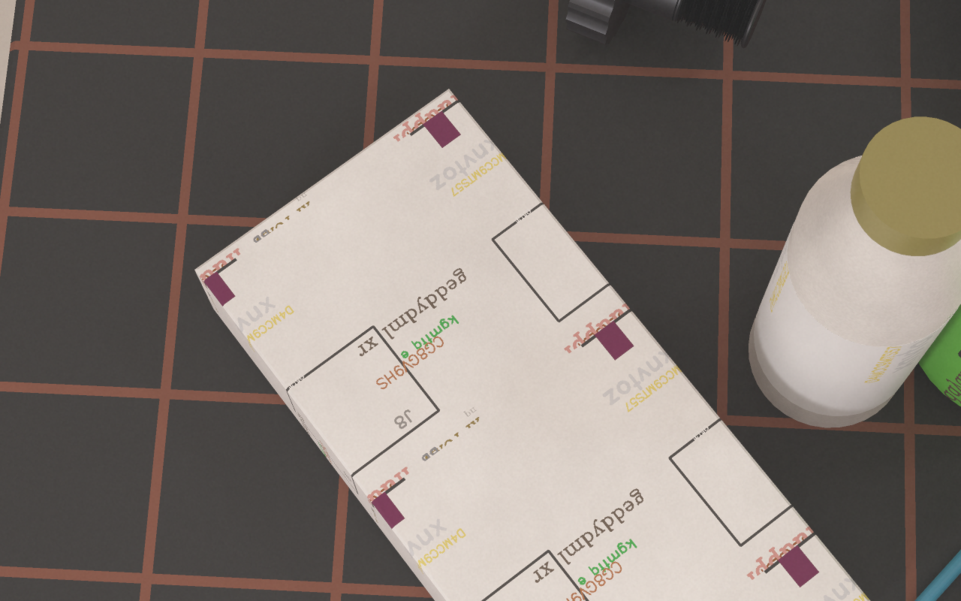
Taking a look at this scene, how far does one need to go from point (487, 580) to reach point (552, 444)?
4.2cm

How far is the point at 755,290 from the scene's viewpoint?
2.028 feet

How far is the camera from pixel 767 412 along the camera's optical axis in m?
0.607

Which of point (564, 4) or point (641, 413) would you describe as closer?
point (641, 413)

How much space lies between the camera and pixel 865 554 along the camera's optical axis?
0.594m

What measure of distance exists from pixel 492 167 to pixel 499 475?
0.298 ft

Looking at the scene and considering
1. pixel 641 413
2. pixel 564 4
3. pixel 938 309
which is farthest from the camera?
pixel 564 4

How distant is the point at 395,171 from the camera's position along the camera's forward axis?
587 millimetres

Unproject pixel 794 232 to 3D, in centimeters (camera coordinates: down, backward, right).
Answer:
(-1.7, -51.5, 8.0)

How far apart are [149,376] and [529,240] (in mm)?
125

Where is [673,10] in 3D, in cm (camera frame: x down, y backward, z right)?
(-8.8, -61.5, 5.9)

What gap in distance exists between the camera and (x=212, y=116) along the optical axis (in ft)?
2.090

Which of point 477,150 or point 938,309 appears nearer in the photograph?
point 938,309

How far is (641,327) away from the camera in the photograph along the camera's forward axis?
1.879 ft

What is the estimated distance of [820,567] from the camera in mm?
552

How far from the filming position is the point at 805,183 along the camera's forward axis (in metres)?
0.628

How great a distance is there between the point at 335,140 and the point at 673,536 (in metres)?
0.170

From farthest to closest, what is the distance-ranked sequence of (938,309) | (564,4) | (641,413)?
1. (564,4)
2. (641,413)
3. (938,309)

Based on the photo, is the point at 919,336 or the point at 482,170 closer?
the point at 919,336

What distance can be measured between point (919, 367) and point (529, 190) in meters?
0.131

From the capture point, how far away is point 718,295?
618 millimetres

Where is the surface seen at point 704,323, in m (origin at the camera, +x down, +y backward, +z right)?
(0.007, -0.615, 0.068)
